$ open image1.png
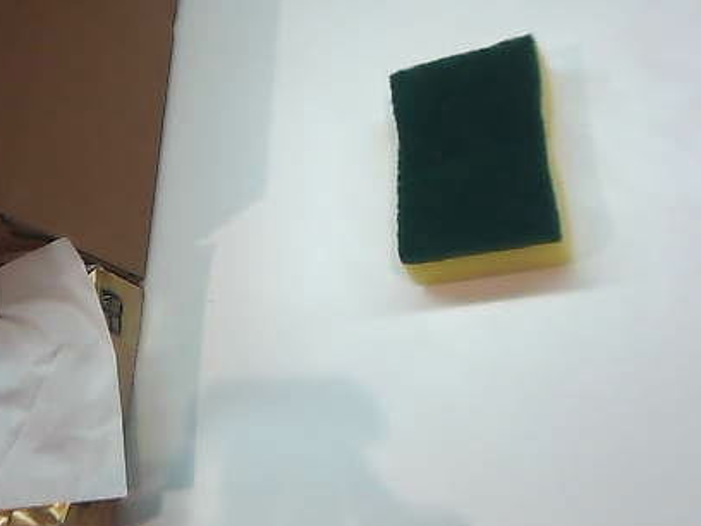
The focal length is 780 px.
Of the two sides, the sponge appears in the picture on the right.
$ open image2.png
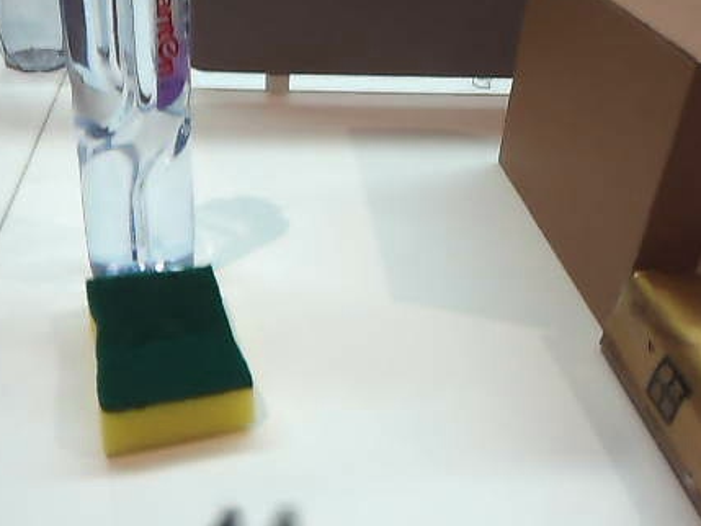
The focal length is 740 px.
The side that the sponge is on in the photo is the left.
